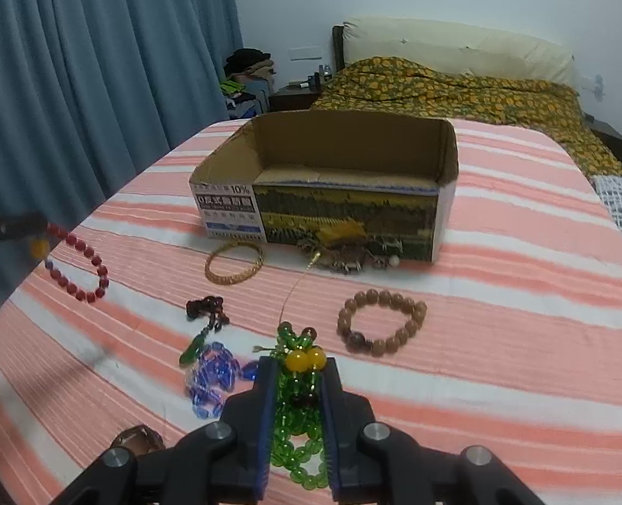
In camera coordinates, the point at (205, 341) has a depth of 0.287 m.
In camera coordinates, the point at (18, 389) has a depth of 0.244 m.
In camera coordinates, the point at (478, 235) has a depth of 0.356 m.
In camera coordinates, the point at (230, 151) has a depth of 0.458 m.
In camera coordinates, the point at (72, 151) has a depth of 1.180 m.
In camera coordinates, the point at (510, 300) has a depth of 0.278 m.
